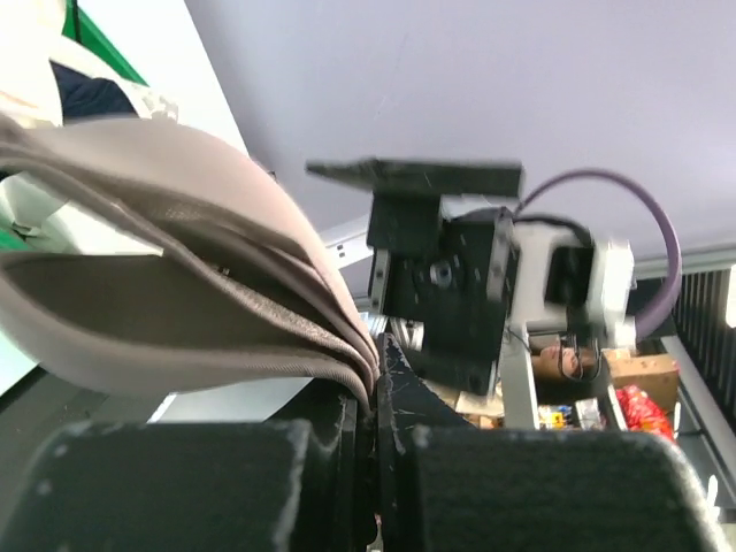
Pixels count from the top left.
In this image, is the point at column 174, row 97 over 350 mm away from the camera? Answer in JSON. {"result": true}
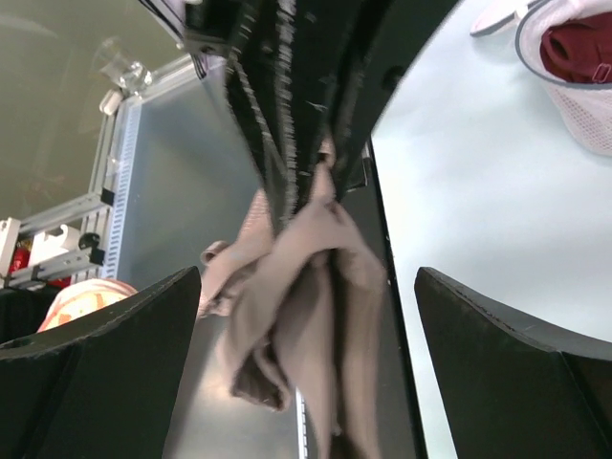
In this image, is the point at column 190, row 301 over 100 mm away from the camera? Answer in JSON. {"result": true}
